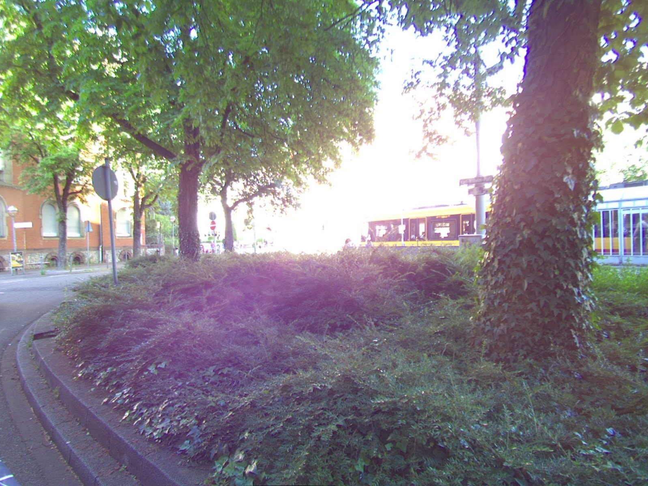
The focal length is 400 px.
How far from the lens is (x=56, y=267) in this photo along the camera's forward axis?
24.2 metres

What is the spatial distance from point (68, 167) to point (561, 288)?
85.4ft

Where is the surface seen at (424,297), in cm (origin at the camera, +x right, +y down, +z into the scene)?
(138, 74, 573)

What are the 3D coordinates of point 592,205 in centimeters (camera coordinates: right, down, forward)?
(202, -27, 322)

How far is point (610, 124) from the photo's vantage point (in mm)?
3215

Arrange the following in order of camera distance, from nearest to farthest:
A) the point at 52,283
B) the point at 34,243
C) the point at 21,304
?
the point at 21,304 → the point at 52,283 → the point at 34,243

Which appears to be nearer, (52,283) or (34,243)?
(52,283)

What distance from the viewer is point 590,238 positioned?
3.18 metres

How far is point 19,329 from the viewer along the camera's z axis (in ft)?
23.7

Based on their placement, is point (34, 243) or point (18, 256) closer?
point (18, 256)

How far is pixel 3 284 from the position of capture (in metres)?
17.2

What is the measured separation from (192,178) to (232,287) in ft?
29.3

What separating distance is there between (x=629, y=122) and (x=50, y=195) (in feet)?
106

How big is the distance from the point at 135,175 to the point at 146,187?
1.20 meters

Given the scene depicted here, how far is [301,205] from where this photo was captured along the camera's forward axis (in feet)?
80.0

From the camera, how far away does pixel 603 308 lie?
312cm

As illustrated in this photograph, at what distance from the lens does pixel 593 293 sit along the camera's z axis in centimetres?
323

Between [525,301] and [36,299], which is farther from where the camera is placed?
[36,299]

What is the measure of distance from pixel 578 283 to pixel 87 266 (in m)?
32.7

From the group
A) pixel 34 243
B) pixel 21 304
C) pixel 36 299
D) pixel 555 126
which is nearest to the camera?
pixel 555 126

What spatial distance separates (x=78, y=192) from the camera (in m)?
25.2

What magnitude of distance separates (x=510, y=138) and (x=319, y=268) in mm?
2829

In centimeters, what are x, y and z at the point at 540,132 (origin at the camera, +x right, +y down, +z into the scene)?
(166, -82, 324)
